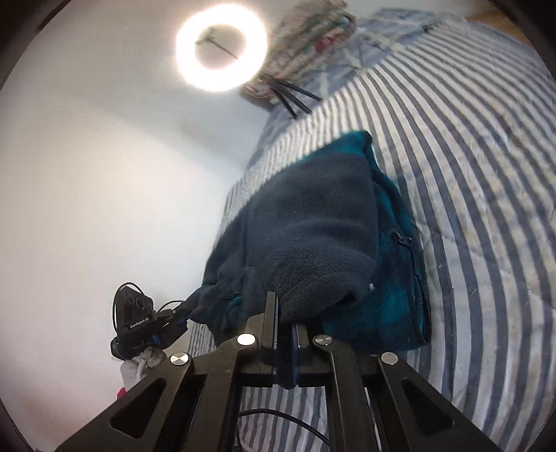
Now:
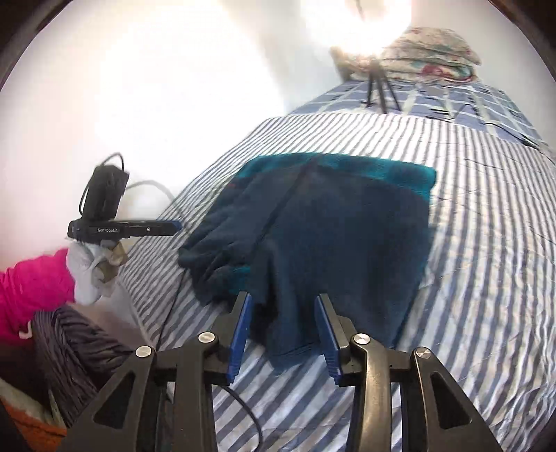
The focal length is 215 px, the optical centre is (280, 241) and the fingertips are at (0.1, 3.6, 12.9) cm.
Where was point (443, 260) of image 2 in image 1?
[428, 204]
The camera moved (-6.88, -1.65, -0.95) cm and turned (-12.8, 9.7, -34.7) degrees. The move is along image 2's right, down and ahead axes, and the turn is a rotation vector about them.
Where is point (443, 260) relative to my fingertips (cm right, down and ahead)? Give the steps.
Match in image 1: (428, 204)
Lens distortion: too large to triangulate
Depth by eye ≈ 19.0 cm
Right of the camera ≈ 18.4 cm
Down from the camera ≈ 2.2 cm
From the fingertips = (right, down, depth) - fingertips = (18.4, 2.2, 19.0) - (0.1, 3.6, 12.9) = (18.3, -1.4, 6.1) cm
If I closed now, would that point be between the fingertips? no
